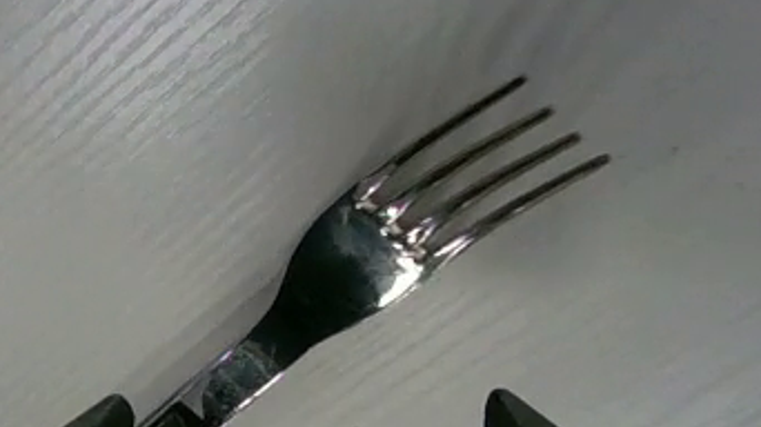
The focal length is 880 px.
what is distance of the silver tines at (477, 167) to the camera
A rough figure will do. Tell me briefly.
Close to 7 inches.
Which way should the end effector shift to line up with the silver tines at (477, 167), left or right? Tell me briefly.
Right, no doubt.
